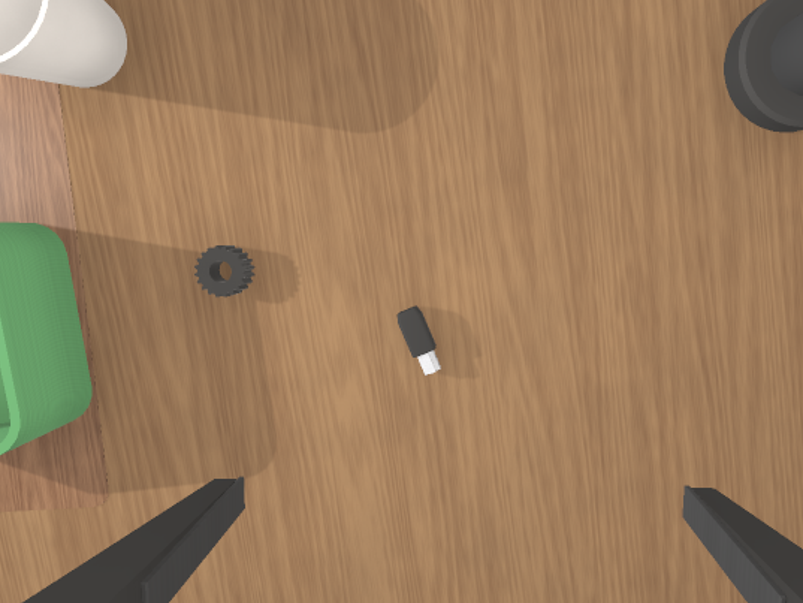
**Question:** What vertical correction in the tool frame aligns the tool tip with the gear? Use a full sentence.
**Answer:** The up/down move of the end effector in its own frame that lines it up with the gear is 2.8 cm up.

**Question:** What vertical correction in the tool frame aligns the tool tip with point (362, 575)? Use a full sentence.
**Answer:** The up/down move of the end effector in its own frame that lines it up with point (362, 575) is 19.8 cm down.

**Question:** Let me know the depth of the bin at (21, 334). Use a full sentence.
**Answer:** The camera depth at the bin is 30.1 cm.

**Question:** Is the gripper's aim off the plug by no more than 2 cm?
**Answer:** No.

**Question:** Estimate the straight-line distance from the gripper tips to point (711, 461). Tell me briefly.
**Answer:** Straight-line range from the fingertips to point (711, 461): 32.2 cm.

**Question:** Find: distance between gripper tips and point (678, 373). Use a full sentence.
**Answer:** Point (678, 373) sits 29.1 cm from the gripper's fingertips.

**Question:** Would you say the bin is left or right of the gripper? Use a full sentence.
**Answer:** To line up with the bin, the gripper must shift left.

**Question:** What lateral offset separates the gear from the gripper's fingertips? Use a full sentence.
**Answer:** Lining my fingers up with the gear takes a sideways move of 17.4 cm to the left.

